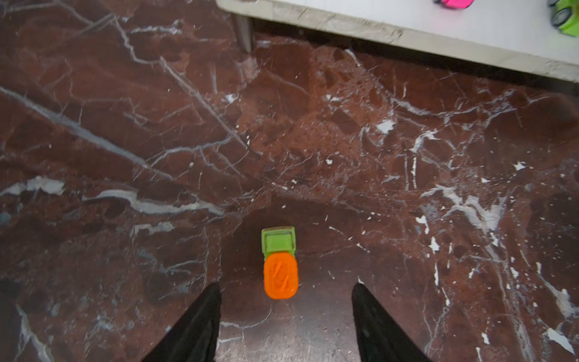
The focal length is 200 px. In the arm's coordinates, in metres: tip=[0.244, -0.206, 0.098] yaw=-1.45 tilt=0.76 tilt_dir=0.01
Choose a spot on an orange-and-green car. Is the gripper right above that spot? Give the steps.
Orange-and-green car: pixel (280, 266)
Where the gripper would land: (278, 278)
Error right in the image ≈ 0.001 m
Error up in the image ≈ 0.008 m
Image right, in the arm's axes = (cos(yaw), sin(yaw)) = (cos(-1.45), sin(-1.45)) = (0.121, -0.993)
Image up, in the arm's axes = (-sin(yaw), cos(yaw)) = (0.993, 0.121)
Move = error right · image right + error up · image up = 0.001 · (0.121, -0.993) + 0.008 · (0.993, 0.121) = (0.008, 0.000) m
Target = tip + move = (0.244, -0.206) + (0.008, 0.000) = (0.252, -0.206) m
Length of the move = √(0.008² + 0.000²) = 0.008 m
Lined up (within 0.02 m)? 0.008 < 0.02, so yes
